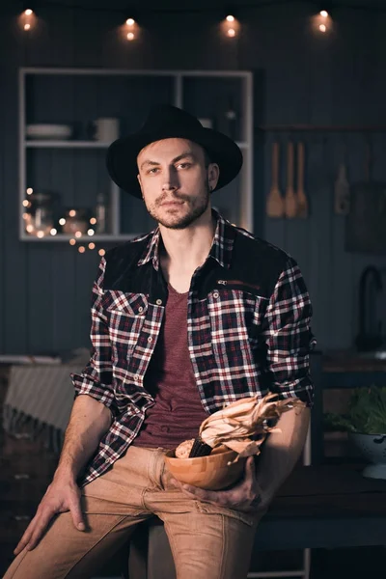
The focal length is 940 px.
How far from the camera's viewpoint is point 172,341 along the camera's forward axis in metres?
2.11

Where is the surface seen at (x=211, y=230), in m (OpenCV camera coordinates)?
(0.04, -0.14, 2.19)

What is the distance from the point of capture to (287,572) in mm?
3141

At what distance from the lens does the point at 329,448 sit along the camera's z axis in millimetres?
3918

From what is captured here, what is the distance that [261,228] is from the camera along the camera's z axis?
5.26m

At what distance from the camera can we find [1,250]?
5145 millimetres

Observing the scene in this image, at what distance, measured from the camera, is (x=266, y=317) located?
206cm

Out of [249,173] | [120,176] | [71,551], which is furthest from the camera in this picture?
[249,173]

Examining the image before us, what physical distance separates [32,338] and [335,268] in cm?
174

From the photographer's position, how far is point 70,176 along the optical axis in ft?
16.9

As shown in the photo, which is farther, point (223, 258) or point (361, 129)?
point (361, 129)

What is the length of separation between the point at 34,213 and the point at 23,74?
73 centimetres

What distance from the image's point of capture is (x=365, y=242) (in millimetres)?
5230

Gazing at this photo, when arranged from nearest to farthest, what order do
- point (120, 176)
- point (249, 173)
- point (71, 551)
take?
point (71, 551), point (120, 176), point (249, 173)

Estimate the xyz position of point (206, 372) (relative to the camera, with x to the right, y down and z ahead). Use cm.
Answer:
(3, 18, 205)

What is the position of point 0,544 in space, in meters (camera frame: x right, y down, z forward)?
(-0.75, 0.99, 3.65)

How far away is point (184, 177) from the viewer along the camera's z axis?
83.3 inches

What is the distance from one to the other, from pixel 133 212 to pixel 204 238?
121 inches

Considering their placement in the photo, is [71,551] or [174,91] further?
[174,91]

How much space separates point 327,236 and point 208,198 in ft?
10.5

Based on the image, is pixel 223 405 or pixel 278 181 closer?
pixel 223 405

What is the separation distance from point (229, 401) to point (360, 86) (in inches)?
143

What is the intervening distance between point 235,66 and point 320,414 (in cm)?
322
